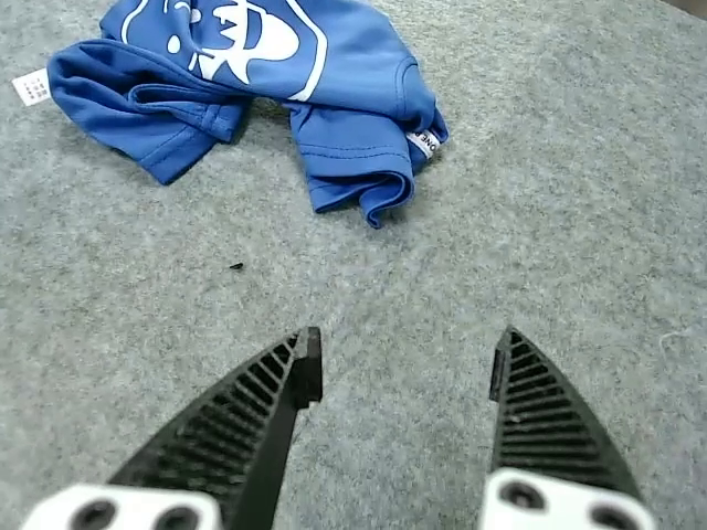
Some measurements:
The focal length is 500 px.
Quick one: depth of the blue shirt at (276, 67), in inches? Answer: about 11.7 inches
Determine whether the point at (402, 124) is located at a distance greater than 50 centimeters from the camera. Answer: no
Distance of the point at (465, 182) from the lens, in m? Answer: about 0.290 meters
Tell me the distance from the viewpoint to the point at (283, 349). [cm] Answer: about 12.5 centimeters
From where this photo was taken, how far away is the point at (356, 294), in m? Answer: about 0.256 meters
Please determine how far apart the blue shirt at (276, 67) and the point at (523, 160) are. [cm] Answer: about 15.5 centimeters
